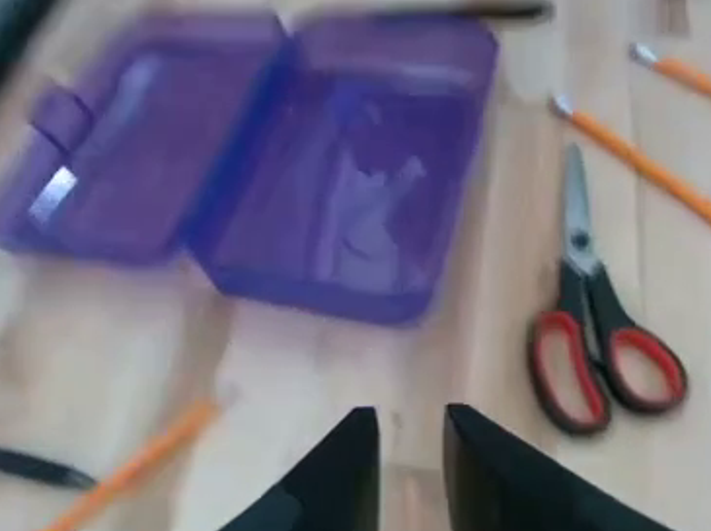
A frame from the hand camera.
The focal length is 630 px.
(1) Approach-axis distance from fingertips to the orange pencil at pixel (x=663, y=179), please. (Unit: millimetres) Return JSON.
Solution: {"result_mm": 291}
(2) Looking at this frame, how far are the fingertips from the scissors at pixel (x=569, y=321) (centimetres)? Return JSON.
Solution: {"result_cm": 24.3}
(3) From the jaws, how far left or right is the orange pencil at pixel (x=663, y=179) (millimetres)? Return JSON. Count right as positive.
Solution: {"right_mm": 173}
